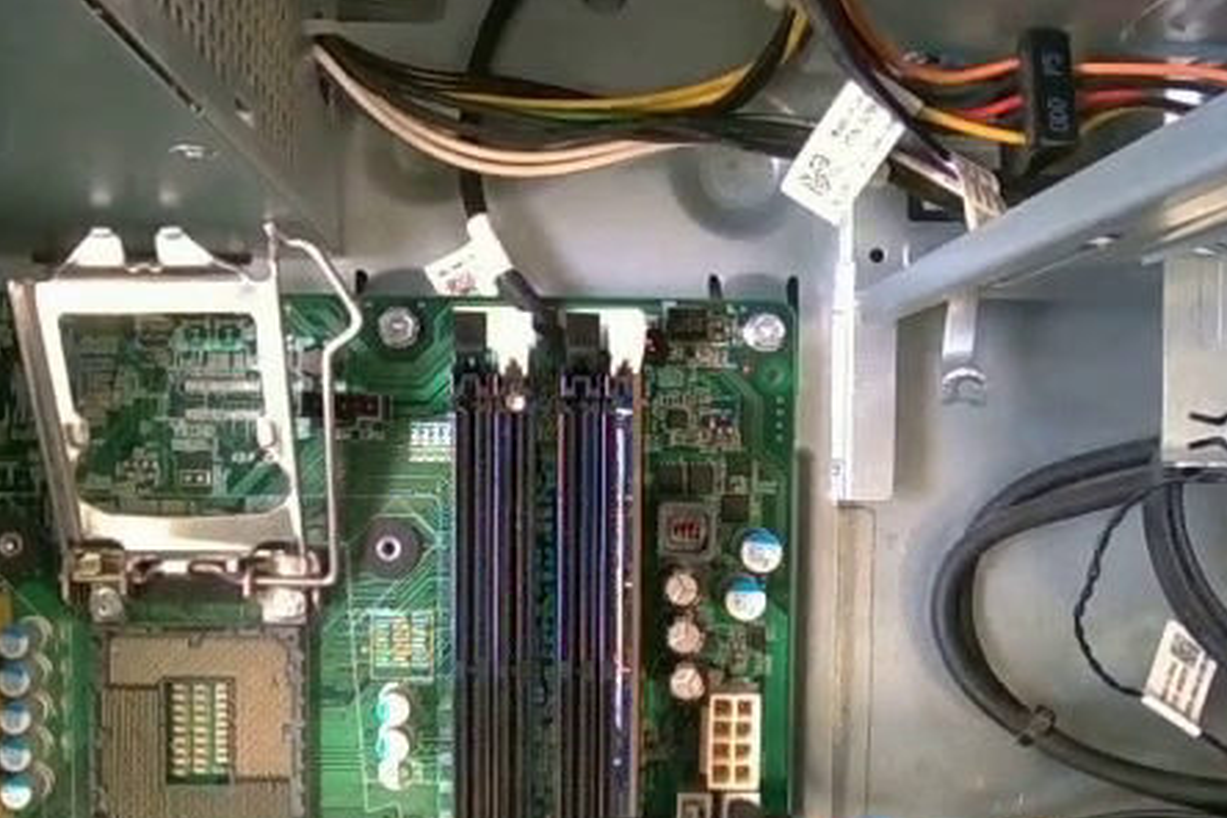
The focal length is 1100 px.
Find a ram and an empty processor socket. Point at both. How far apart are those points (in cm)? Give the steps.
Ram: pixel (623, 592), depth ≈ 20.3 cm
Empty processor socket: pixel (194, 714), depth ≈ 21.7 cm
Gap in the image plane ≈ 8.8 cm
Depth gap = 21.7 − 20.3 = 1.4 cm
Straight-line distance = √(gap in the image plane² + depth gap²) = √(8.8² + 1.4²) = 8.9 cm
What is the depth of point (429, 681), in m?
0.22
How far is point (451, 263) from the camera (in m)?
0.22
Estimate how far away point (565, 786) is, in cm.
21.5
